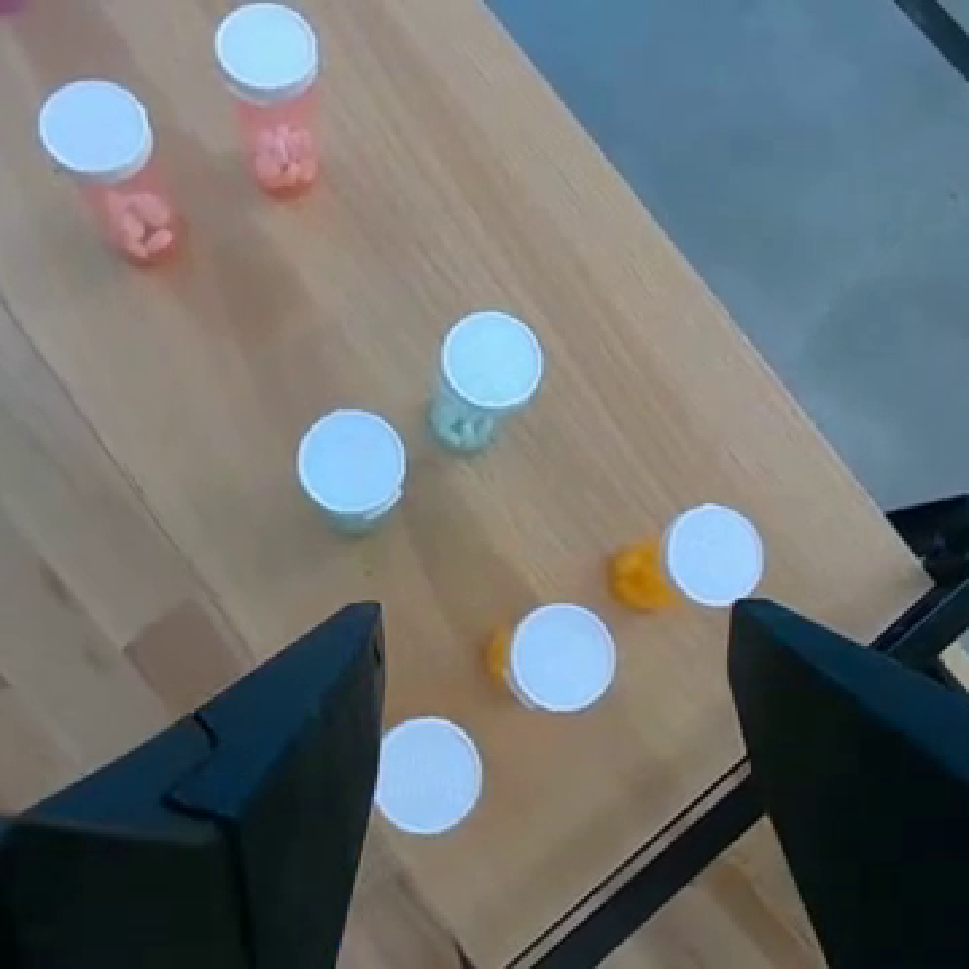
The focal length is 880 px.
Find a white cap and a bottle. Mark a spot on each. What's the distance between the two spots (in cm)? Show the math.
White cap: at (432, 765), depth ≈ 20.4 cm
Bottle: at (98, 135), depth ≈ 21.9 cm
Offset across the image ≈ 17.6 cm
Depth offset = 21.9 − 20.4 = 1.5 cm
Straight-line distance = √(offset across the image² + depth offset²) = √(17.6² + 1.5²) = 17.7 cm
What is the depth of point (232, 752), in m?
0.067
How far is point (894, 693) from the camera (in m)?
0.078
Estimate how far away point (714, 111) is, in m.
1.480
